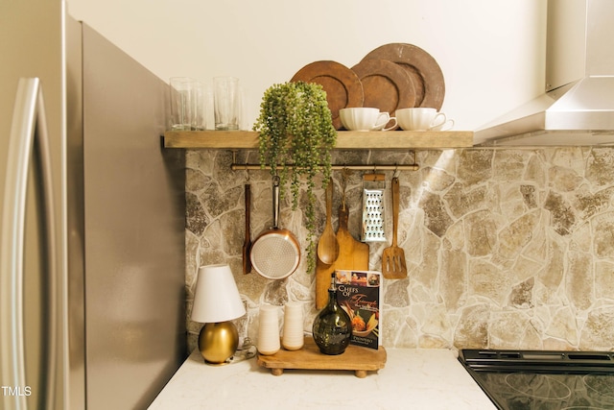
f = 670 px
width (the small table lamp)	0.16 metres
the copper strainer pan measured width	0.16 metres
the green glass bottle measured width	0.12 metres
the green glass bottle measured length	0.25 metres
